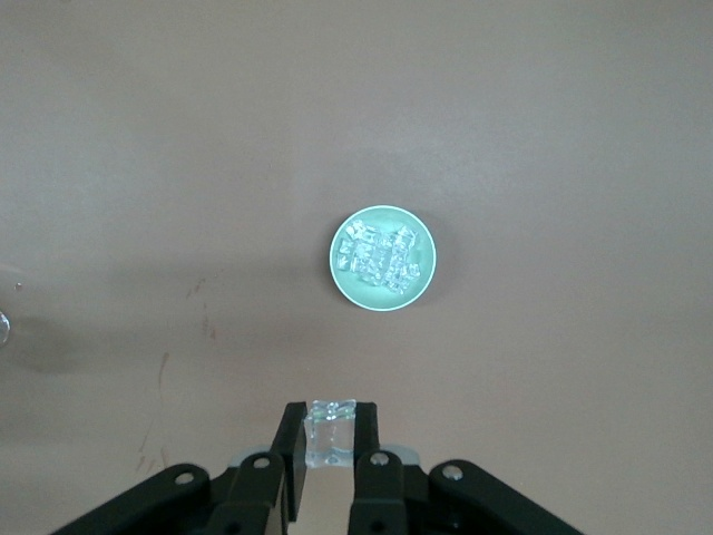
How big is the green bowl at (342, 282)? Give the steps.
Physical size ≈ 13.6 cm
Opposite edges: (345, 296), (420, 220)
Size in pixels = sqrt((420 - 345)^2 + (296 - 220)^2) = 107 px
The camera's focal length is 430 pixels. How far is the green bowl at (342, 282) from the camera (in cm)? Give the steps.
Distance from the camera = focal length * physical size / size in pixels = 430 * 13.6 / 107 = 54.7 cm
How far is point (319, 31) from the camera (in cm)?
55.4
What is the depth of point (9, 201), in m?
0.586
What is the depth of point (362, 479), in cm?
10.8
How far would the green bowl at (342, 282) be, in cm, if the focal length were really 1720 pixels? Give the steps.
Distance from the camera = focal length * physical size / size in pixels = 1720 * 13.6 / 107 = 218.6 cm
